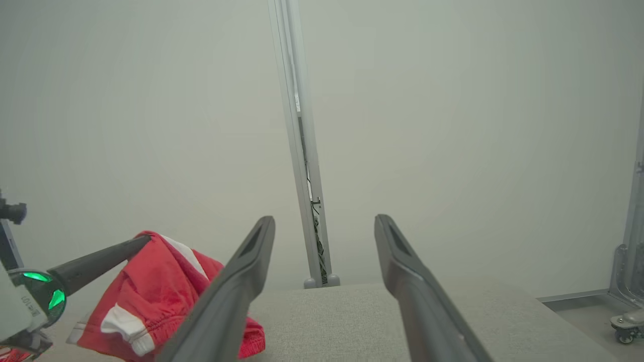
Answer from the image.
**Quick one: depth of the bunched red jersey located at (156, 291) (centimetres)? Format: JSON**
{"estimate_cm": 21.0}

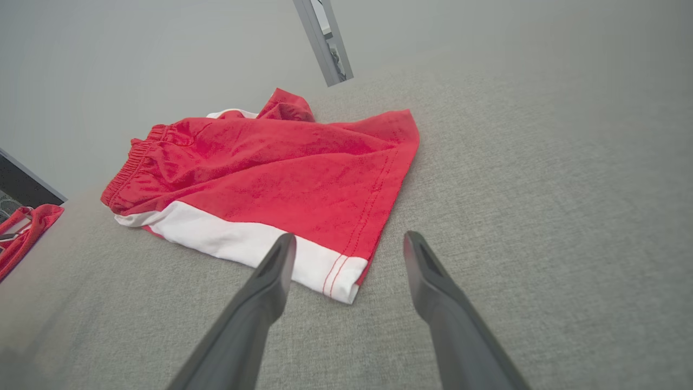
**Quick one: depth of the garment located at (281, 179) (centimetres)? Format: JSON**
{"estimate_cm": 19.3}

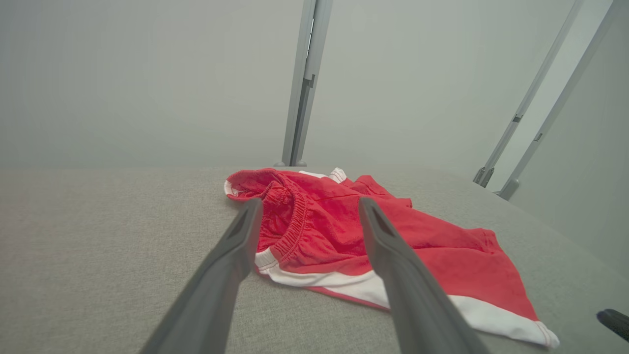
**Quick one: depth of the garment located at (344, 231) (centimetres)? Format: JSON**
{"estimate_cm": 26.5}

